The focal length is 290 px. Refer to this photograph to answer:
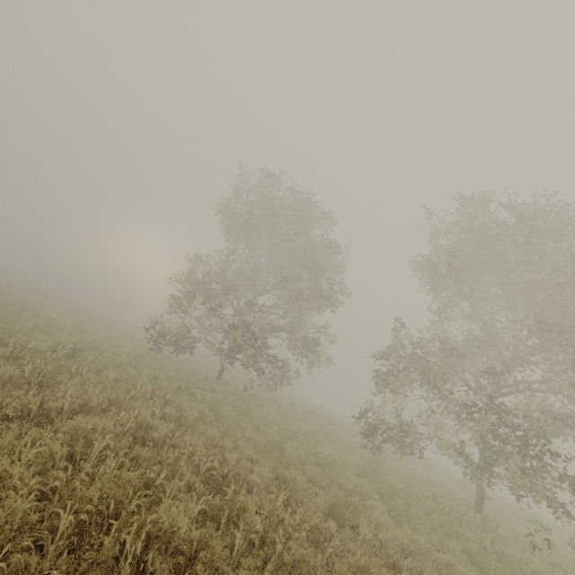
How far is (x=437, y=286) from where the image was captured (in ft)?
49.3

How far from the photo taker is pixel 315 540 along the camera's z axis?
5434 mm

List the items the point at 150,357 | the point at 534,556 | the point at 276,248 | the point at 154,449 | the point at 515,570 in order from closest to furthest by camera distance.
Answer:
the point at 154,449
the point at 515,570
the point at 534,556
the point at 150,357
the point at 276,248

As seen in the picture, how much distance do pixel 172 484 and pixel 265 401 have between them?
14.2 metres

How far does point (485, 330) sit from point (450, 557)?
1025cm

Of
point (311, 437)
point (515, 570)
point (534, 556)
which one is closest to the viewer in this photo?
point (515, 570)

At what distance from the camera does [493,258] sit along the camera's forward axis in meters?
13.4

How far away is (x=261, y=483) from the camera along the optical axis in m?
6.61

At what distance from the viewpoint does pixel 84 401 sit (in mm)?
6844

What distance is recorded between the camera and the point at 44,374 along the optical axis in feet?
24.1

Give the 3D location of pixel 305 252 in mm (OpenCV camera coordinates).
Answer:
(1151, -2273, 18891)

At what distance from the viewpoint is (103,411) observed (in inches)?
267

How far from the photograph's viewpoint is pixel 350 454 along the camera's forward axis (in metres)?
12.4

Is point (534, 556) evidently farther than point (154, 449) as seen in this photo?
Yes

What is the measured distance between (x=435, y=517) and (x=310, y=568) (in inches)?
293

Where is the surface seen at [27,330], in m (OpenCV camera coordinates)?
(-10.33, 1.70, 11.42)

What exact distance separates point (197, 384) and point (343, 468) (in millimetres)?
7024

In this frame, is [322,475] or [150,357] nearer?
[322,475]

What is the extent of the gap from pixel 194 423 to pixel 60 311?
18.3 m

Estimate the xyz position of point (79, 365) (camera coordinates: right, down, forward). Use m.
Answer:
(-6.34, 2.37, 8.76)

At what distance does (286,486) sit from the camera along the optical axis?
6109mm

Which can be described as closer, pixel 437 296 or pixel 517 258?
pixel 517 258
